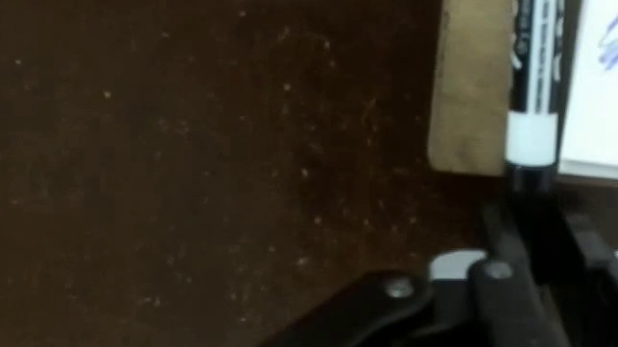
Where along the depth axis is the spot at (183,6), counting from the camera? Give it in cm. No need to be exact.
18
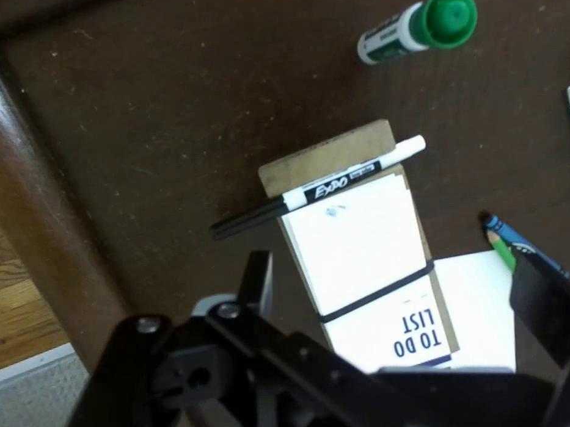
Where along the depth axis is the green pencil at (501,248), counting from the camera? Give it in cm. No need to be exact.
29
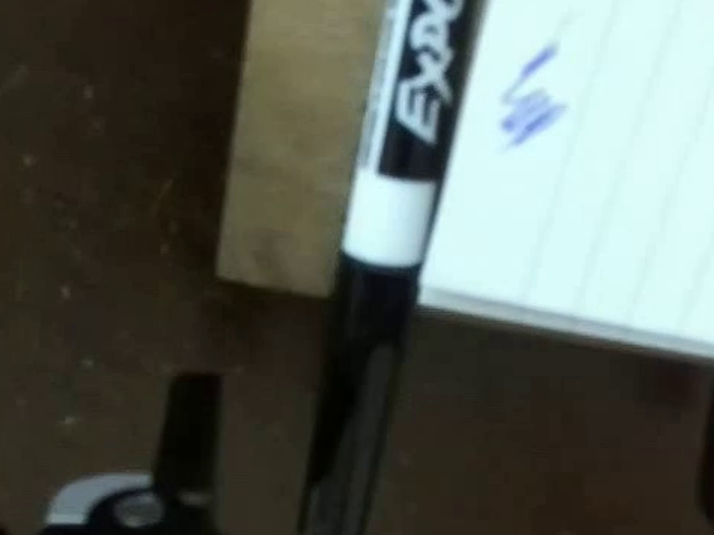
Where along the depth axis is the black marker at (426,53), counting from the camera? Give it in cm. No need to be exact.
14
